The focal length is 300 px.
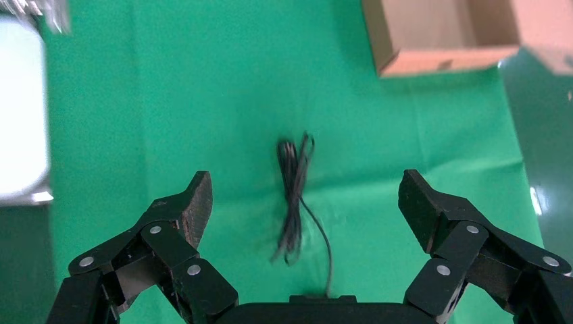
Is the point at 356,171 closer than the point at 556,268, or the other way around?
the point at 556,268

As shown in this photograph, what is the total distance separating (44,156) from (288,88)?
0.908 feet

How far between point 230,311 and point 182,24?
1.212 ft

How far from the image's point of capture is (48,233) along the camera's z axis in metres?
0.298

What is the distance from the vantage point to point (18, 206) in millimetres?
297

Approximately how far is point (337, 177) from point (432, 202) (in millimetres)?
241

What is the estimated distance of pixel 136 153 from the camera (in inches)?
12.75

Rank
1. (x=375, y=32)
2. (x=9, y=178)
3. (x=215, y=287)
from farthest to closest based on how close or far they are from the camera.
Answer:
(x=375, y=32) > (x=9, y=178) > (x=215, y=287)

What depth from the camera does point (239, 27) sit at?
365mm

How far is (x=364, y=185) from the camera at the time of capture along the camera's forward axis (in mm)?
364

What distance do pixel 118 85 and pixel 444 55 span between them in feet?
1.258

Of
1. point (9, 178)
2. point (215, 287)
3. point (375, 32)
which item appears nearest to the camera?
point (215, 287)

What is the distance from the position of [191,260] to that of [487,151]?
1.437 feet

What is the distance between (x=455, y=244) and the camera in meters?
0.090

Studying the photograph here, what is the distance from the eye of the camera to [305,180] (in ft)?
1.144

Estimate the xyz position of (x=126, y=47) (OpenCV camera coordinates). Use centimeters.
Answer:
(-18.7, -13.6, 33.8)

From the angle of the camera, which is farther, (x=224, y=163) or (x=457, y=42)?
(x=457, y=42)

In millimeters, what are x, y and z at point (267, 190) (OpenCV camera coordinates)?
(-25, 29, 343)

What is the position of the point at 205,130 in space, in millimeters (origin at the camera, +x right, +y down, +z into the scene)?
(-96, -40, 340)

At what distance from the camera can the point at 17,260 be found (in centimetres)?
29.0

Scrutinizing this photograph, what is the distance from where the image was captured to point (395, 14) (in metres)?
0.402

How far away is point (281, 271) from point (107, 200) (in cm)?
20.4
